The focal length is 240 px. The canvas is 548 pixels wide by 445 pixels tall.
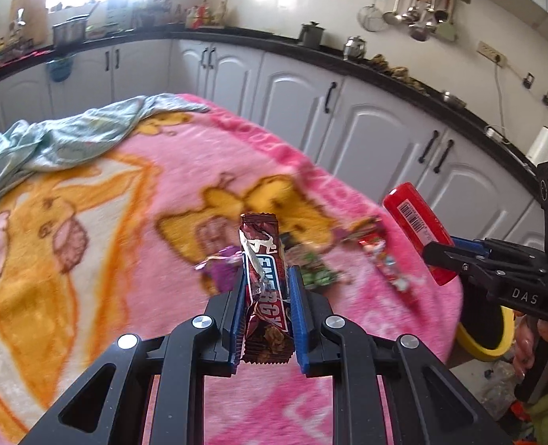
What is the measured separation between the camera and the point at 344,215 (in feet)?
1.121

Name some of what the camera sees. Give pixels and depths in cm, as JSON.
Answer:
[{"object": "brown energy bar wrapper", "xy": [263, 280], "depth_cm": 11.0}]

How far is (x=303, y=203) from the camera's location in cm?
33.9

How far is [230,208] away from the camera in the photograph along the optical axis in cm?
29.9

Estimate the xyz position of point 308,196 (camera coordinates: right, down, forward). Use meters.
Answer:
(0.051, -0.037, 0.354)

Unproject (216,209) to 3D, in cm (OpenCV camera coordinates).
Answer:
(-7.0, -1.6, 29.2)

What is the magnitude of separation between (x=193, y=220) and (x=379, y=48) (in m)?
1.366

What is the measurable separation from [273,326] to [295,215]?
0.231 meters

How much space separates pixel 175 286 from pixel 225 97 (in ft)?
3.938

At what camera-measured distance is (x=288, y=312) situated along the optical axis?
9.9 cm

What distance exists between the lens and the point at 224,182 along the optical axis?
1.091ft

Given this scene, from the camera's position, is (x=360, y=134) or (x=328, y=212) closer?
(x=328, y=212)

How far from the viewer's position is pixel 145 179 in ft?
0.988

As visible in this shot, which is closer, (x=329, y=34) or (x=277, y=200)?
(x=277, y=200)

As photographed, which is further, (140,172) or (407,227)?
(140,172)

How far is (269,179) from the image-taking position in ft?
1.181

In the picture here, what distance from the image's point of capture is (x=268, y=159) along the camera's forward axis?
0.402 meters

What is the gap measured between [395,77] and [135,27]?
6.024 feet
